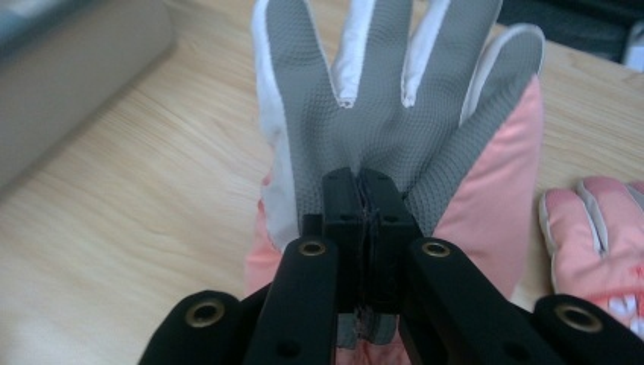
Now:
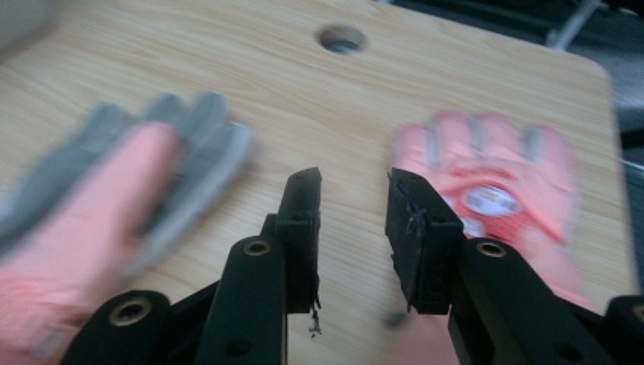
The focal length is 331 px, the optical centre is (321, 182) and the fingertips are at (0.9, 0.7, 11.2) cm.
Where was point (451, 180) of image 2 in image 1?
[630, 278]
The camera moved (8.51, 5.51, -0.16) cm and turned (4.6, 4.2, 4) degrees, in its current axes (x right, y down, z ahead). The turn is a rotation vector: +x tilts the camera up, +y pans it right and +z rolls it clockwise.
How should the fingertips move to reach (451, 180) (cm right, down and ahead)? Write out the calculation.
Same point in image 1: (630, 278)
Lens distortion: small
Corrected for the turn = (630, 278) rotated by (-4.6, -4.2, -4) degrees = (600, 280)
Shift in x = 600 − 451 = 149 px
Pixels from centre = 600 − 321 = 279 px
Depth = (focal length × move right − pixels from centre × move ahead) ÷ shift = (331 × 8.51 − 279 × (-0.16)) ÷ 149 = (2816.81 − (-44.64)) ÷ 149 = 2861.45 ÷ 149 = 19.2 cm
Right of the camera = (x − centre x) × depth ÷ focal length = (451 − 321) × 19.2 ÷ 331 = 7.5 cm
Down from the camera = (y − centre y) × depth ÷ focal length = (180 − 182) × 19.2 ÷ 331 = -0.1 cm
Offset = (right, down, depth) − fingertips = (7.5, -0.1, 19.2) − (0.9, 0.7, 11.2) = (6.6, -0.8, 8.0) cm
Would closing now pinch that exact spot? no
